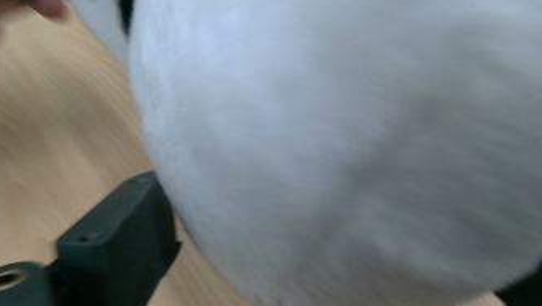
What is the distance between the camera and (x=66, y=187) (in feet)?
0.820

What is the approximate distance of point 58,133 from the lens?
0.947 feet

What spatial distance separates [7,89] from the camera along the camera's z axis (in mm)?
339

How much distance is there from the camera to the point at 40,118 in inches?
11.96

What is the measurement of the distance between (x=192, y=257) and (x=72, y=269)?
144mm

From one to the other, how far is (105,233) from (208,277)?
13.7 centimetres

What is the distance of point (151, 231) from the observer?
83mm

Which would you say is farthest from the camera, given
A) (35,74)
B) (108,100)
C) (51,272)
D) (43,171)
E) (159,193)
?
(35,74)

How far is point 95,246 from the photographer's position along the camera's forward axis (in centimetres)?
6.5

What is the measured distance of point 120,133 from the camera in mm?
280

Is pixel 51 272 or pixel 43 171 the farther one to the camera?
pixel 43 171

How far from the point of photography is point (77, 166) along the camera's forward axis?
26.3 cm

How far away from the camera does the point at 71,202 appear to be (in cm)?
24.1

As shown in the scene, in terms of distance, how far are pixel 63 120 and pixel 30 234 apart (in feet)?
0.354

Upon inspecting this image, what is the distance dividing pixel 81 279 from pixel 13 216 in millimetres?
220

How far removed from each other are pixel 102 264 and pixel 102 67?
0.323 meters

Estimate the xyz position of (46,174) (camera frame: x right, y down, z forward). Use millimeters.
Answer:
(-161, 15, 261)

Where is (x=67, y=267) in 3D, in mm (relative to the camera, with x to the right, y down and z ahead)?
(-37, 21, 65)

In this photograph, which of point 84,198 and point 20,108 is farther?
point 20,108

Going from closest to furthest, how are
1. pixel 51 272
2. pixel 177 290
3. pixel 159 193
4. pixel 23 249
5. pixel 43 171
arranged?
pixel 51 272 < pixel 159 193 < pixel 177 290 < pixel 23 249 < pixel 43 171

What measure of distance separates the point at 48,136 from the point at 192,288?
18.5 centimetres

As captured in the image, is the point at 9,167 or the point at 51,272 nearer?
the point at 51,272

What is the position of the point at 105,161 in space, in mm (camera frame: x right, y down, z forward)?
(-120, 6, 263)
